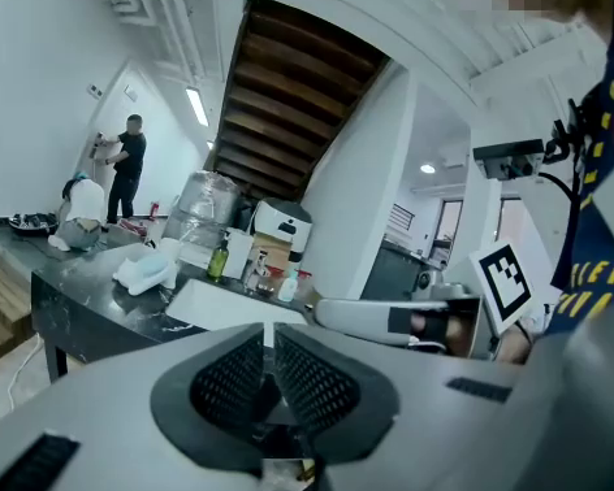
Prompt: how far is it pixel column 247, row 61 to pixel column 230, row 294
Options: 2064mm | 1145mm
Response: 2064mm

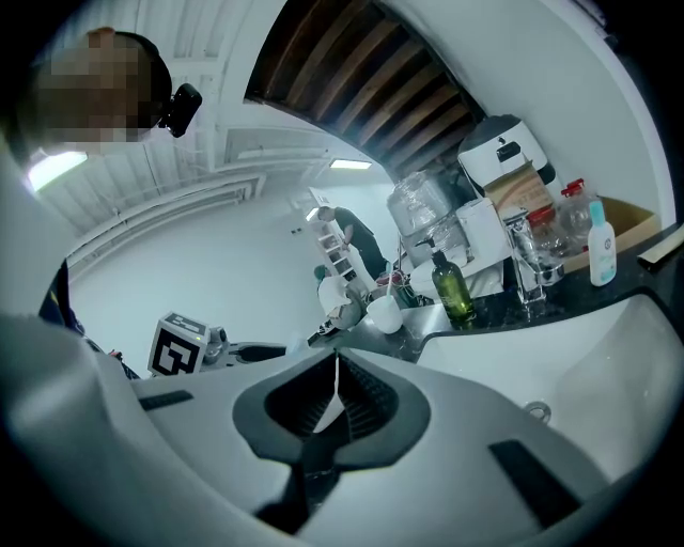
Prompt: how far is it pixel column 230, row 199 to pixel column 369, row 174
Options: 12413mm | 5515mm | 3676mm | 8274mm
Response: 3676mm

